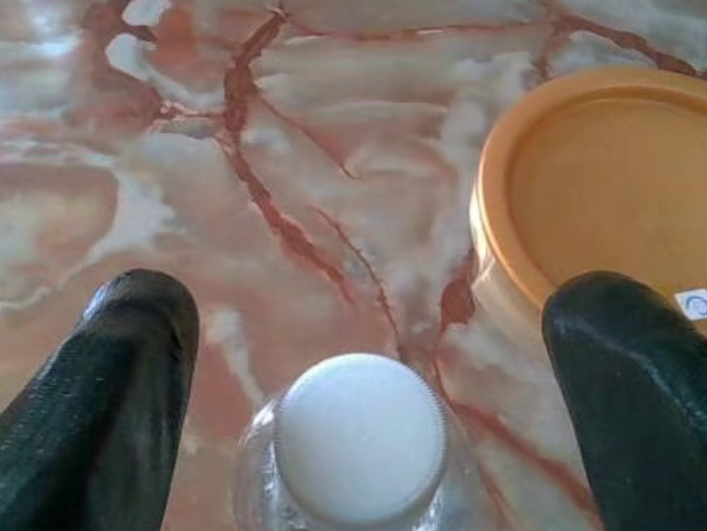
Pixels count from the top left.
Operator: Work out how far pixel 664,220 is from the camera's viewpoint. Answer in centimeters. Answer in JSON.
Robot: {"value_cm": 21.9}
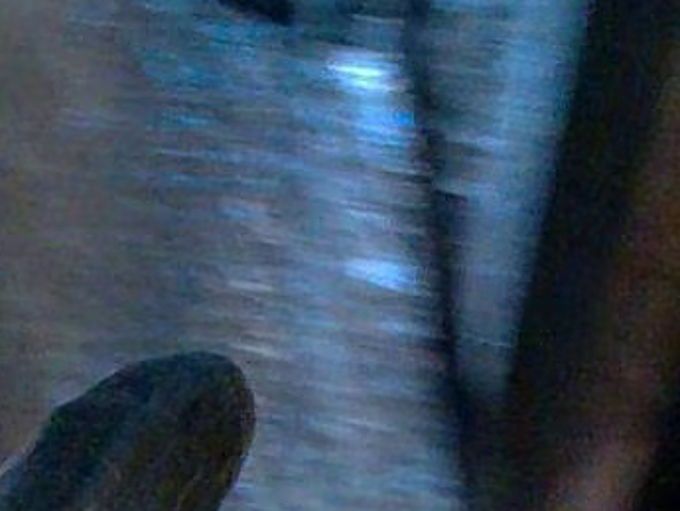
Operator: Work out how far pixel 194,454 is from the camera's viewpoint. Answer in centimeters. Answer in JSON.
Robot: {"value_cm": 8.3}
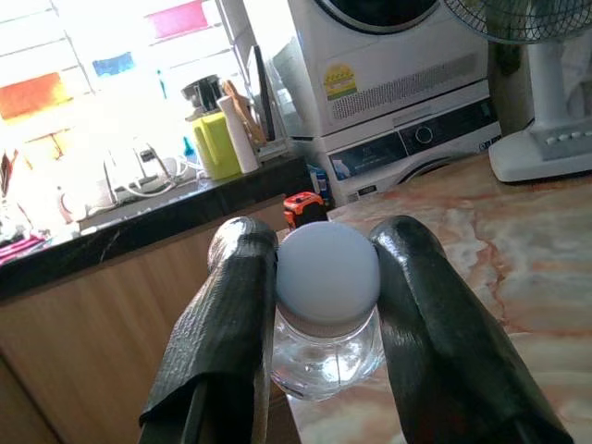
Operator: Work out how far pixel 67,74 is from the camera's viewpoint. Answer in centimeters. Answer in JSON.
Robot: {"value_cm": 119.4}
